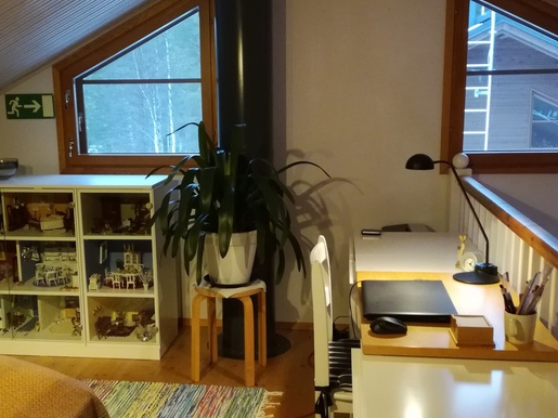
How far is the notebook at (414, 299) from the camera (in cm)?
199.2
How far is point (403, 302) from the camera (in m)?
1.98
